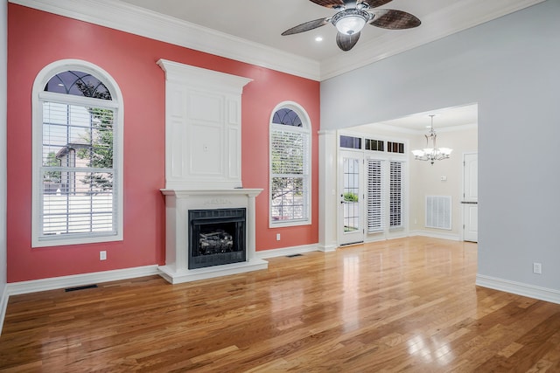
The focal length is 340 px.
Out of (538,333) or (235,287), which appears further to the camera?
(235,287)

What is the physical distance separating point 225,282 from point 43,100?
3.18 meters

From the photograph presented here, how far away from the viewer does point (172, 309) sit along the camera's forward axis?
345 cm

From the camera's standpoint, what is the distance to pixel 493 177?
4176 millimetres

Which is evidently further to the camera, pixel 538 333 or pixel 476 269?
pixel 476 269

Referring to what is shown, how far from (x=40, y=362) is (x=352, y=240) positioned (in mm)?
6028

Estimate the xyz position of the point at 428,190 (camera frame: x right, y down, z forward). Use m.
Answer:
(3.99, 0.12, 9.02)

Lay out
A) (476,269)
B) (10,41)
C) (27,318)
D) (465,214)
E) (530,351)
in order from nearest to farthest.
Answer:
(530,351), (27,318), (10,41), (476,269), (465,214)

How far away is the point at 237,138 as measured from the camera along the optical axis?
554 centimetres

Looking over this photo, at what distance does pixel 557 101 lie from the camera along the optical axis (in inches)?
144

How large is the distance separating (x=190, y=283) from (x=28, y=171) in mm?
2336

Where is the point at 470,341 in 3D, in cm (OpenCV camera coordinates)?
(155, 127, 273)

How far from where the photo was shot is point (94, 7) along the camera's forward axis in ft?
14.1

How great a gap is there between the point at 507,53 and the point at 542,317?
2.98 m

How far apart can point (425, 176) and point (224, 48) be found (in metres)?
6.39

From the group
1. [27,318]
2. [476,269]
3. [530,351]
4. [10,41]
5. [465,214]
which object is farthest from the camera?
[465,214]

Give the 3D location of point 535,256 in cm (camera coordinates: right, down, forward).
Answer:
(291, 80, 383)

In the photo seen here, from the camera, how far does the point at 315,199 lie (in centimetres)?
669

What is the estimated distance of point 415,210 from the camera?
30.0 ft

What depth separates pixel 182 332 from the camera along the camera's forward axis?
291cm

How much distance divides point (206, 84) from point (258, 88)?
1.03 metres

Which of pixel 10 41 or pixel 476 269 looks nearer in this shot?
pixel 10 41

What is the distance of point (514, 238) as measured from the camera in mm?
4000
